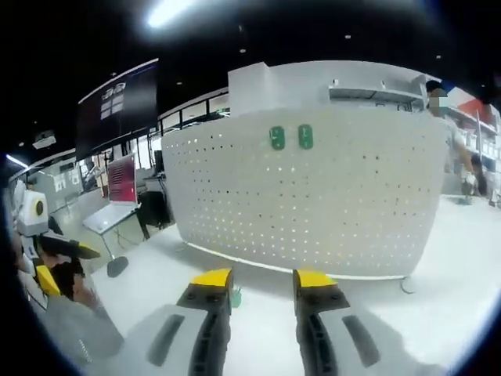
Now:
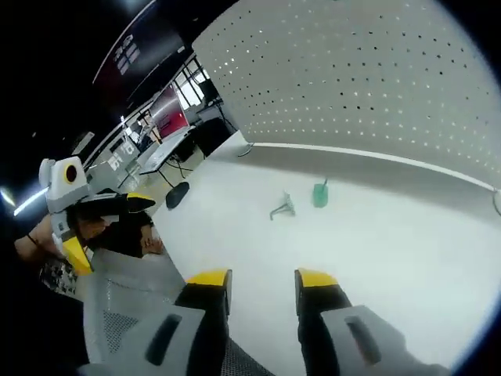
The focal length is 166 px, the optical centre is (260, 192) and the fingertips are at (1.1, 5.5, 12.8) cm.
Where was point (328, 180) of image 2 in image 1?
[243, 288]
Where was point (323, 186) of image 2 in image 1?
[238, 292]
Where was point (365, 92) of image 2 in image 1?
[284, 228]
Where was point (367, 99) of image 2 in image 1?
[285, 233]
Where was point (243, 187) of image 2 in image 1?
[175, 281]
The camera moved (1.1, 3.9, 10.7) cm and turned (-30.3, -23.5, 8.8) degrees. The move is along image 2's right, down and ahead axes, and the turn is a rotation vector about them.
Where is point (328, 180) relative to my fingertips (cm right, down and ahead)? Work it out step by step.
Same point in image 1: (243, 288)
Lens distortion: too large to triangulate
Estimated depth ≈ 27.6 cm
Right of the camera ≈ 12.1 cm
Down from the camera ≈ -2.2 cm
Offset = (right, down, depth) - fingertips = (12.1, -2.2, 27.6) - (1.1, 5.5, 12.8) = (11.0, -7.7, 14.8) cm
Would the fingertips close on that exact spot? no
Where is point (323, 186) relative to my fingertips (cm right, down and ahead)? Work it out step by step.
Same point in image 1: (238, 292)
Lens distortion: too large to triangulate
Estimated depth ≈ 26.4 cm
Right of the camera ≈ 10.6 cm
Down from the camera ≈ -1.1 cm
Offset = (right, down, depth) - fingertips = (10.6, -1.1, 26.4) - (1.1, 5.5, 12.8) = (9.5, -6.6, 13.6) cm
Would the fingertips close on that exact spot? no
